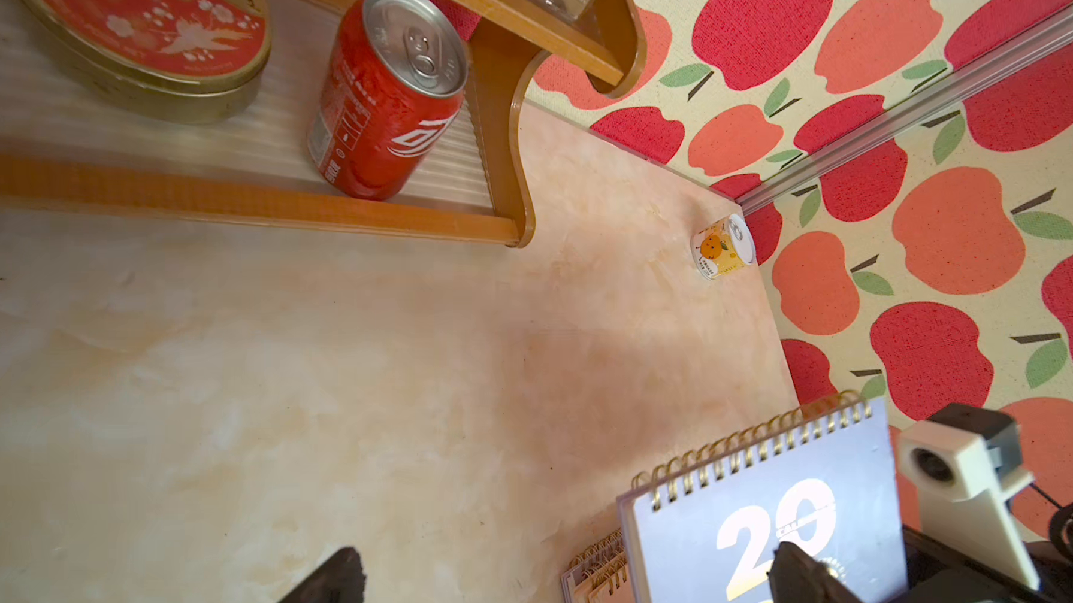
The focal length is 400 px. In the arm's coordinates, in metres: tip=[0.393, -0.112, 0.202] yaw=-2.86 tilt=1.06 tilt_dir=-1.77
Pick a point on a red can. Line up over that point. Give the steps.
Red can: at (398, 64)
Spot straight below the gripper: (349, 541)
Gap right in the picture: about -0.048 m (as if seen from straight overhead; perspective puts the point's pixel right of the landing spot)
Gap up in the picture: about 0.199 m
Picture right, in the arm's axes = (cos(yaw), sin(yaw)) = (cos(-2.86), sin(-2.86)) = (-0.961, -0.278)
Picture up, in the arm's axes = (-sin(yaw), cos(yaw)) = (0.278, -0.961)
Move = gap right * picture right + gap up * picture up = -0.048 * (-0.961, -0.278) + 0.199 * (0.278, -0.961) = (0.101, -0.178) m
Target = tip + move = (0.393, -0.112) + (0.101, -0.178) = (0.494, -0.290) m
Length of the move = sqrt(0.101^2 + (-0.178)^2) = 0.205 m
Lined up before the move (within 0.02 m)? 0.205 >= 0.02, so no
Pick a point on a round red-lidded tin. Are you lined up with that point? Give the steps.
Round red-lidded tin: at (166, 47)
Spot straight below the gripper: (349, 541)
Gap right in the picture: about -0.137 m
Gap up in the picture: about 0.209 m
Picture right, in the arm's axes = (cos(yaw), sin(yaw)) = (cos(-2.86), sin(-2.86)) = (-0.961, -0.278)
Picture up, in the arm's axes = (-sin(yaw), cos(yaw)) = (0.278, -0.961)
Move = gap right * picture right + gap up * picture up = -0.137 * (-0.961, -0.278) + 0.209 * (0.278, -0.961) = (0.190, -0.163) m
Target = tip + move = (0.393, -0.112) + (0.190, -0.163) = (0.583, -0.275) m
Length of the move = sqrt(0.190^2 + (-0.163)^2) = 0.250 m
Lined up (within 0.02 m)? 0.250 >= 0.02, so no
